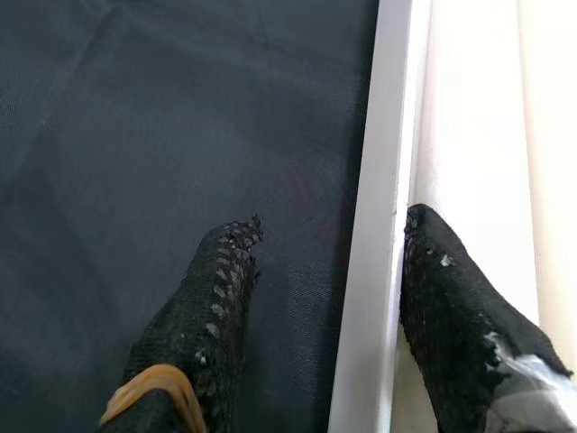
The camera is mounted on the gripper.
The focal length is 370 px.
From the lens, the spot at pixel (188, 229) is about 122 mm away.
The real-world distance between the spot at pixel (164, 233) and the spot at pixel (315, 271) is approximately 51 mm.
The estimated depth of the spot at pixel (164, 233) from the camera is 121 mm.
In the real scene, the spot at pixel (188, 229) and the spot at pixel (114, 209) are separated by 24 mm, point to point.
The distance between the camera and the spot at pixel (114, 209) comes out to 120 mm.
